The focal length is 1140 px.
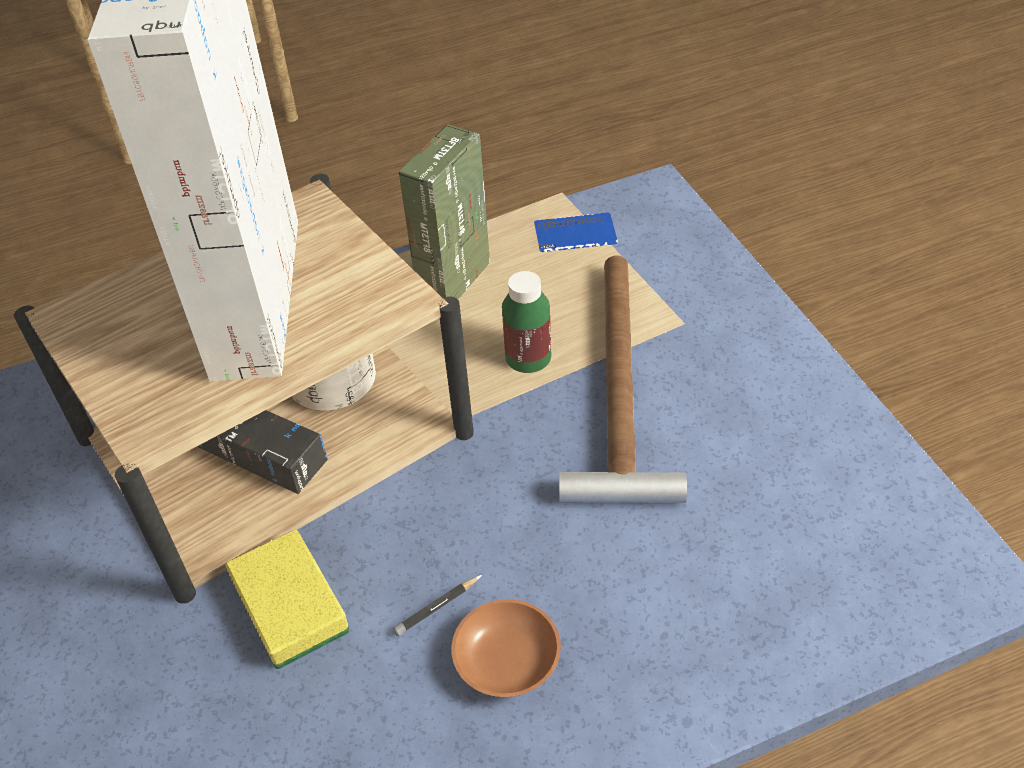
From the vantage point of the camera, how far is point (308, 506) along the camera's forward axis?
1003 millimetres

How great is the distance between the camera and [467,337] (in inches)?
45.27

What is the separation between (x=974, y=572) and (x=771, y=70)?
2.010m

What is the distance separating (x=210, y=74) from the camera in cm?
73.4

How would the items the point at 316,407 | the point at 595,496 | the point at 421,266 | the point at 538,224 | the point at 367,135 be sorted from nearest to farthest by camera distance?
the point at 595,496 < the point at 316,407 < the point at 421,266 < the point at 538,224 < the point at 367,135

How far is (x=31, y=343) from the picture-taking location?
38.32 inches

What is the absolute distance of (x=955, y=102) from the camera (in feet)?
8.513

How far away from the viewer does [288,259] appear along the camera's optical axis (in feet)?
3.153

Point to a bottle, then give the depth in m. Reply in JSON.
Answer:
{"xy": [526, 324], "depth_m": 1.064}

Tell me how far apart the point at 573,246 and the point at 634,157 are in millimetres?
1338

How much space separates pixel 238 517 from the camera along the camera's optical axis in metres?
0.998

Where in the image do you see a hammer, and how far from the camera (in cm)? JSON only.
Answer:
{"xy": [620, 416], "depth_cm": 103.6}

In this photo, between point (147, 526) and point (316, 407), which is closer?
point (147, 526)

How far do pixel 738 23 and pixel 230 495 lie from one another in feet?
7.424

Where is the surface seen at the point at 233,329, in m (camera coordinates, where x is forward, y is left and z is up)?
(0.854, 0.209, 0.041)

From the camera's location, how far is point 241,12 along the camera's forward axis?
0.845m

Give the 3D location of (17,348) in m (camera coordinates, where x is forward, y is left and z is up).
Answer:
(2.192, 0.953, 0.068)

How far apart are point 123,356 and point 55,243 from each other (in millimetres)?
1643

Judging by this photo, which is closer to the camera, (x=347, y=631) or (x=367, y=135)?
(x=347, y=631)
